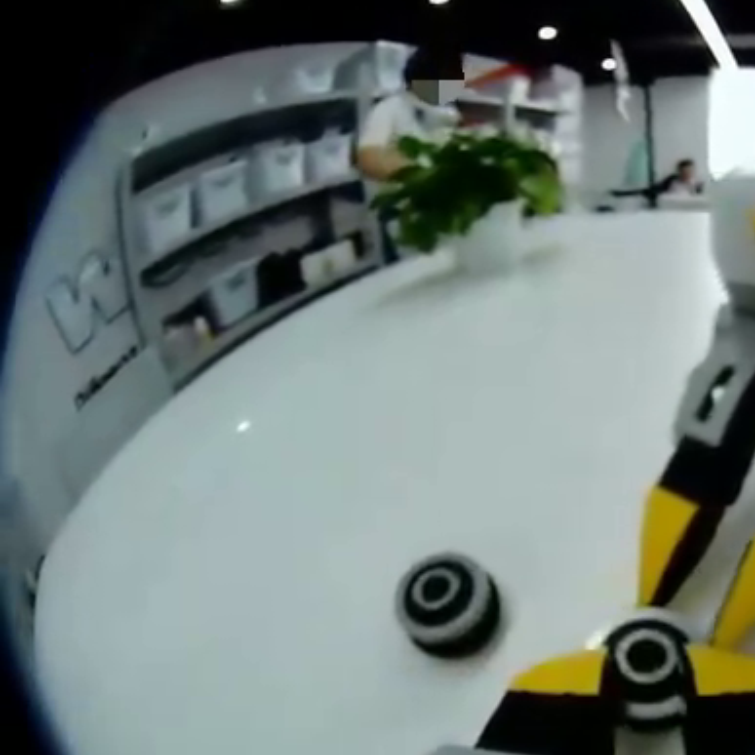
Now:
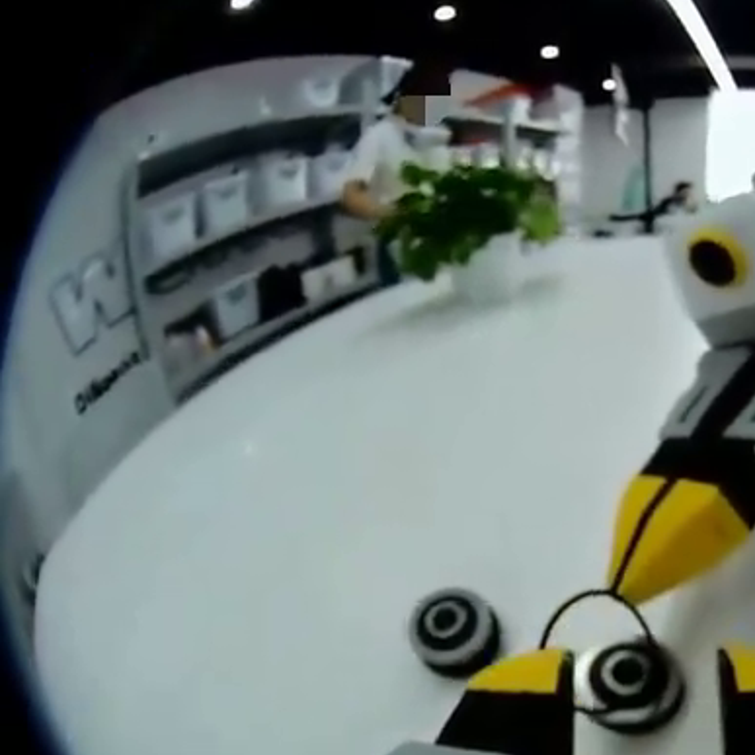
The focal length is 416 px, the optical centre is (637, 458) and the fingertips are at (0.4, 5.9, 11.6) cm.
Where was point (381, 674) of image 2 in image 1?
[367, 653]
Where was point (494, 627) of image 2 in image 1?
[493, 596]
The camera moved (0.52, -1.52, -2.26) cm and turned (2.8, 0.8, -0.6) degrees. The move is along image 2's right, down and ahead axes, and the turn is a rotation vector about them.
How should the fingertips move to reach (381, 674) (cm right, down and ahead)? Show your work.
In image 1: (367, 653)
Lens distortion: too large to triangulate
Estimated depth: about 15.4 cm
Right of the camera: about -12.5 cm
Down from the camera: about 10.5 cm
Offset = (right, down, depth) - fingertips = (-12.5, 10.5, 15.4) - (0.4, 5.9, 11.6) = (-12.9, 4.6, 3.8) cm
Between the fingers? no
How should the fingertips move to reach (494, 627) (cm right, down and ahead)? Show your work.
In image 1: (493, 596)
Lens distortion: too large to triangulate
Estimated depth: about 17.1 cm
Right of the camera: about -6.6 cm
Down from the camera: about 7.7 cm
Offset = (right, down, depth) - fingertips = (-6.6, 7.7, 17.1) - (0.4, 5.9, 11.6) = (-7.0, 1.8, 5.5) cm
Between the fingers? no
